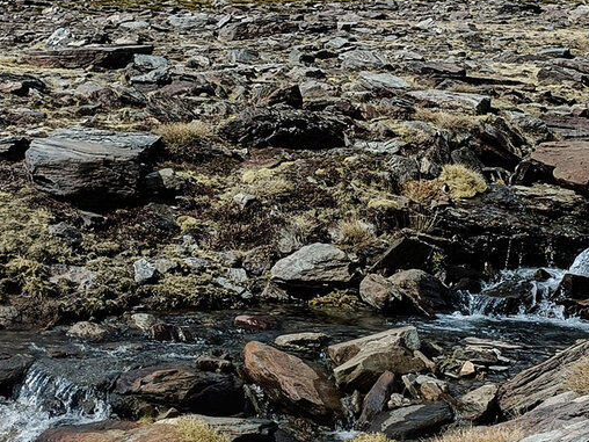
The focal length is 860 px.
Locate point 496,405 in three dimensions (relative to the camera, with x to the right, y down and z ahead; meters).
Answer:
(3.29, 2.99, 13.44)

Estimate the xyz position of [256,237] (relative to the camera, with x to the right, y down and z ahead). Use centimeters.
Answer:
(-86, 43, 2141)

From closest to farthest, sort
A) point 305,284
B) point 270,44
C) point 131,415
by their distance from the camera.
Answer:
1. point 131,415
2. point 305,284
3. point 270,44

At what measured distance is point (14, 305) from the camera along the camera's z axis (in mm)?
18063

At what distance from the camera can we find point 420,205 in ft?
72.8

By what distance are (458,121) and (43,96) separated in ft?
44.4

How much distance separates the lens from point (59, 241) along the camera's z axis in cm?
2023

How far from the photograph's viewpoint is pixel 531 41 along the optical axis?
4079 cm

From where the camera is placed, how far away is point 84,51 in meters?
36.0

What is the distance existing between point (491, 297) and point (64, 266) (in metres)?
9.43

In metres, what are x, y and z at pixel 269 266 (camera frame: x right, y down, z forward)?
(-0.53, 1.08, 20.17)

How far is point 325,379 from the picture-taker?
15.0 metres

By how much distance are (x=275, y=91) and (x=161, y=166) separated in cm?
608

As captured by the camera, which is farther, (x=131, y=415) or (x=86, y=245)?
(x=86, y=245)

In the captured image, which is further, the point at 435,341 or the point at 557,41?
the point at 557,41

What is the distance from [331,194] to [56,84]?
537 inches

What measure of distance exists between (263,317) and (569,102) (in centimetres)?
1701

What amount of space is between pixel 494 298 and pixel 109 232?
9.18 m

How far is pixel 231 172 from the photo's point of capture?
24782mm

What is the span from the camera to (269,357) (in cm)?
1533

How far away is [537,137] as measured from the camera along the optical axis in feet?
88.1

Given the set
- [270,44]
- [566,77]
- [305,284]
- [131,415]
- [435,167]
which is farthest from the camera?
[270,44]

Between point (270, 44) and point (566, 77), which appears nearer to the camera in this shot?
point (566, 77)
